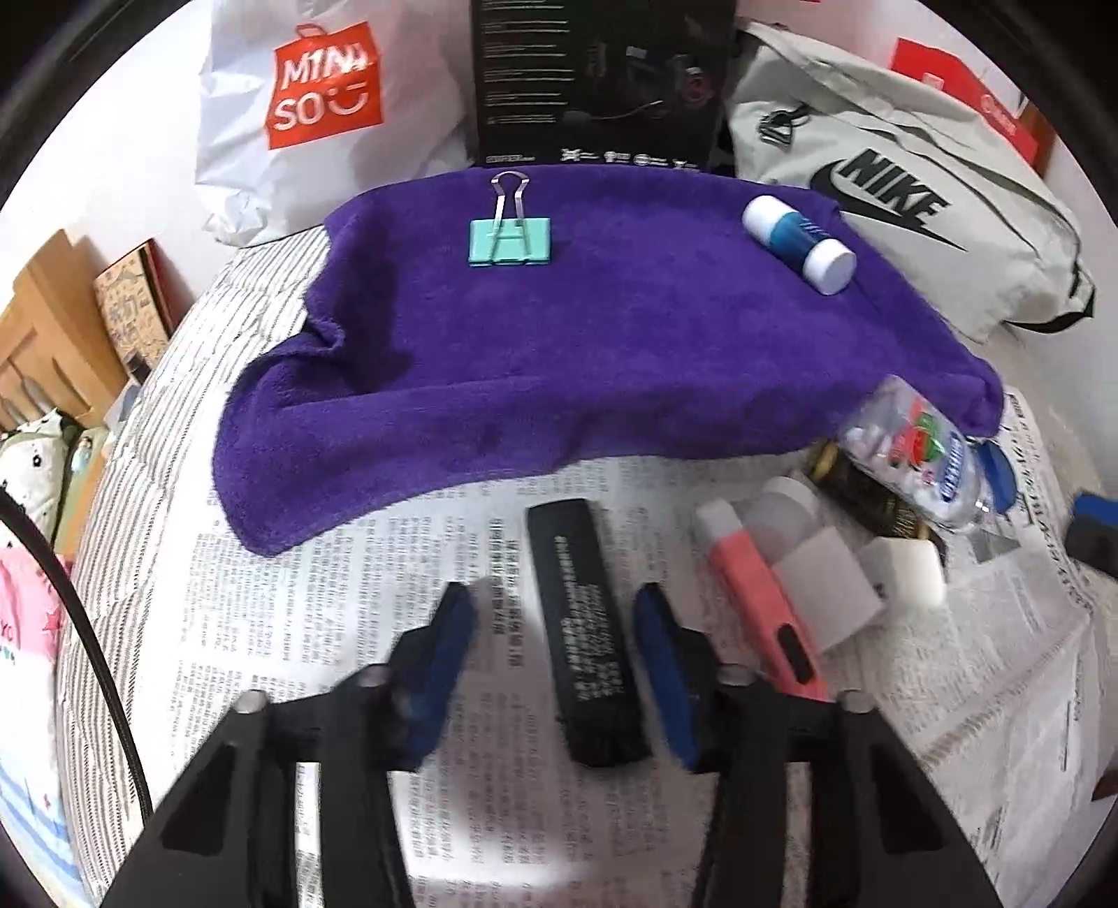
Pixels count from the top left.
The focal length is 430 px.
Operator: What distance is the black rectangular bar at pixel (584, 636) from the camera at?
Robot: 4.4 in
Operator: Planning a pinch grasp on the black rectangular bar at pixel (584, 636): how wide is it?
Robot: 0.8 in
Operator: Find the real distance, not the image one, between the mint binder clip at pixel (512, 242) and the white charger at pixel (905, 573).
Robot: 9.0 in
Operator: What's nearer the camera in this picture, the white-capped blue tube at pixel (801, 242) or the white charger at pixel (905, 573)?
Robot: The white charger
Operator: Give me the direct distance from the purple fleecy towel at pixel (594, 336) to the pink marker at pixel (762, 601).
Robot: 5.0 in
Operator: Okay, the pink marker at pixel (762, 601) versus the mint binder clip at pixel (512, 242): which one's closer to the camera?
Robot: The pink marker
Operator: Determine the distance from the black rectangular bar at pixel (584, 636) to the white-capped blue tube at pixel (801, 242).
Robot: 9.9 in
